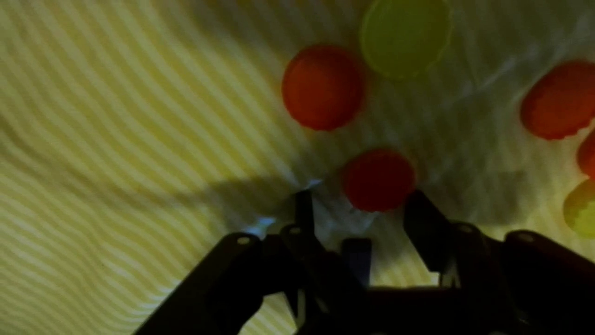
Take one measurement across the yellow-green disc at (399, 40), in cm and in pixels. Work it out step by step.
Real size ≈ 3.2 cm
Opposite edges: (359, 40), (449, 40)
Apparent size = 449 - 359 = 90 px
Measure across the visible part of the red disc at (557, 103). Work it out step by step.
Real size ≈ 3.0 cm
Opposite edges: (557, 66), (557, 139)
Apparent size = 139 - 66 = 73 px
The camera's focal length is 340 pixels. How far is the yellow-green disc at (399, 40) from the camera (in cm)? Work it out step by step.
Distance from the camera = focal length · real size / apparent size = 340 · 3.2 / 90 = 12.1 cm
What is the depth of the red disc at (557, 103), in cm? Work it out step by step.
Distance from the camera = focal length · real size / apparent size = 340 · 3.0 / 73 = 14.0 cm
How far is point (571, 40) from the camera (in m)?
0.122
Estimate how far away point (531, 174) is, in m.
0.150
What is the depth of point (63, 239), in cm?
16.5
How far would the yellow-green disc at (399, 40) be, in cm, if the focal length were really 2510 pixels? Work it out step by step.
Distance from the camera = focal length · real size / apparent size = 2510 · 3.2 / 90 = 89.2 cm
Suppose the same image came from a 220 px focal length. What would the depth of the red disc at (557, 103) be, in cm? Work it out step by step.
Distance from the camera = focal length · real size / apparent size = 220 · 3.0 / 73 = 9.0 cm
